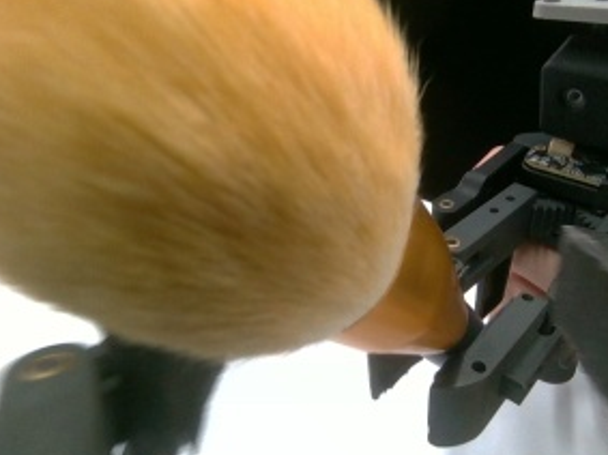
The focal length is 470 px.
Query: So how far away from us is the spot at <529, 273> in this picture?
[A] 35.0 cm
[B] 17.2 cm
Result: B
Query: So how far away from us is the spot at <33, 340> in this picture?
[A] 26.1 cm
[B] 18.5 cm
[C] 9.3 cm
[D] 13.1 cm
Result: A
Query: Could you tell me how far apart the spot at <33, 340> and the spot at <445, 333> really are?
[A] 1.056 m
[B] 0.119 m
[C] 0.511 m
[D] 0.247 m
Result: D
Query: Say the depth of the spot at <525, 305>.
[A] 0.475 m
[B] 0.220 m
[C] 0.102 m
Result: C
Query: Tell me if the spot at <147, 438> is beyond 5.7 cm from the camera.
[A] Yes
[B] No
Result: A
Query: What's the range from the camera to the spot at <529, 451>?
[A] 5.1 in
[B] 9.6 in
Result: B
